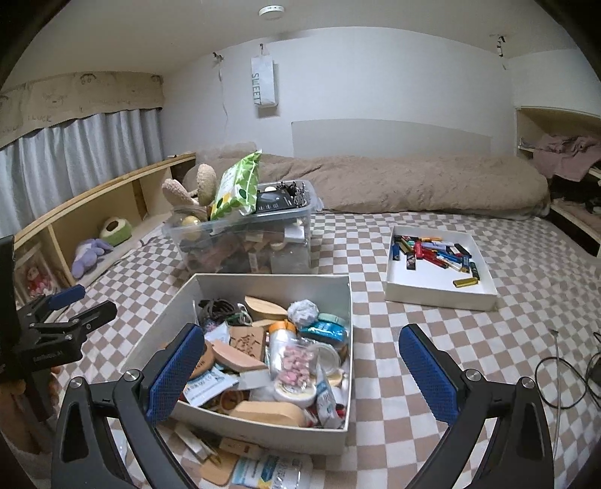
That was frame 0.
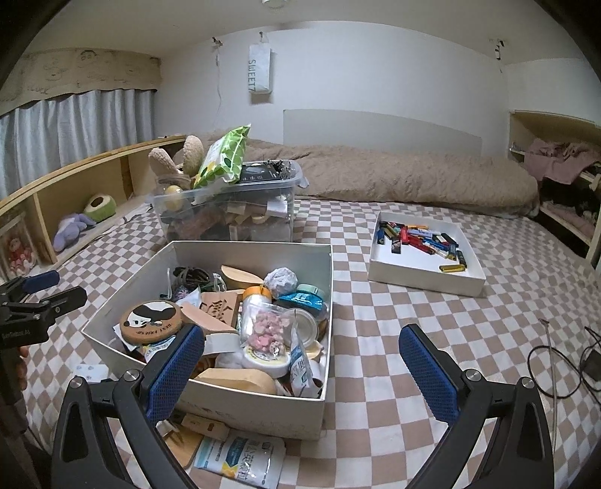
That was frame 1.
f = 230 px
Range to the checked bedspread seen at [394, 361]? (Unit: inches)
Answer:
11.6 in.
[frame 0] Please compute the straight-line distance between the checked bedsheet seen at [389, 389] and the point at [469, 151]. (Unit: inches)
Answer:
51.5 in.
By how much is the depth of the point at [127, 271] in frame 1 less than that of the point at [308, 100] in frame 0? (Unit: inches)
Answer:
20.2 in.
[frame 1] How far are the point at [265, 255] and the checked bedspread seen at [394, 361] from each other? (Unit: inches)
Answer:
10.5 in.
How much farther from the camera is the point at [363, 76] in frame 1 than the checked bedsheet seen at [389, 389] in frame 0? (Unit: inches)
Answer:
23.6 in.
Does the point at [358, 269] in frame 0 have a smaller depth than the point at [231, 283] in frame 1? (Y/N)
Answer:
N.
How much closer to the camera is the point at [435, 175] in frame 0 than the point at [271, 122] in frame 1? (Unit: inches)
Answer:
11.5 in.
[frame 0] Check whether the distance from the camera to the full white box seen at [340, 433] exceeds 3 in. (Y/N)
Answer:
Y.
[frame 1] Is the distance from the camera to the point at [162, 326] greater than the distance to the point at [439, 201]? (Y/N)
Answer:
N.
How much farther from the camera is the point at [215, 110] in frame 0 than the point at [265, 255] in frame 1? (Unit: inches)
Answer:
27.4 in.
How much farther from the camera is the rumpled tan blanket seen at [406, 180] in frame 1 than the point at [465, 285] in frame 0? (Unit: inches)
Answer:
14.0 in.
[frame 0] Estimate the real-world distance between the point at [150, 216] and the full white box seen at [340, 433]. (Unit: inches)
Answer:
53.1 in.
